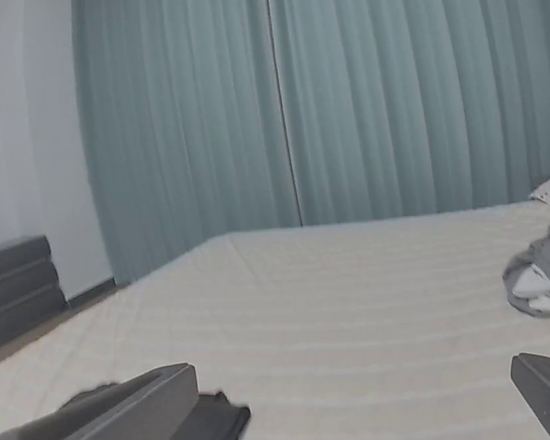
camera depth of point x=239, y=281 - 112 cm.
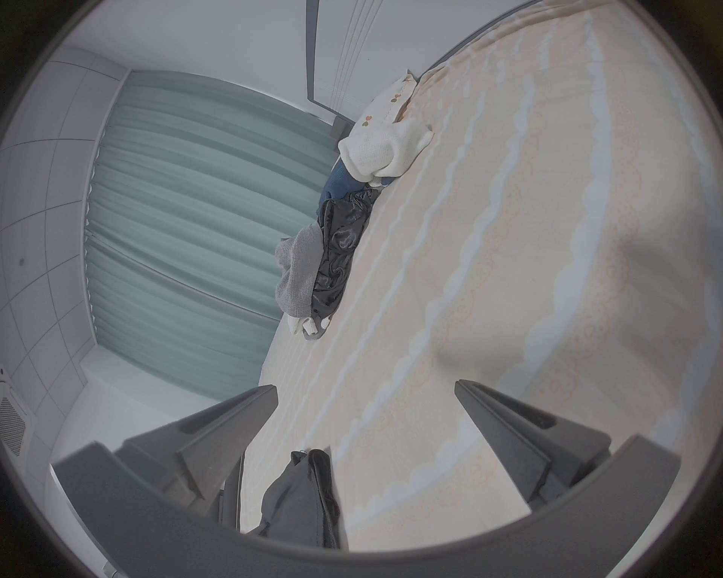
camera depth of point x=328, y=330 - 35 cm.
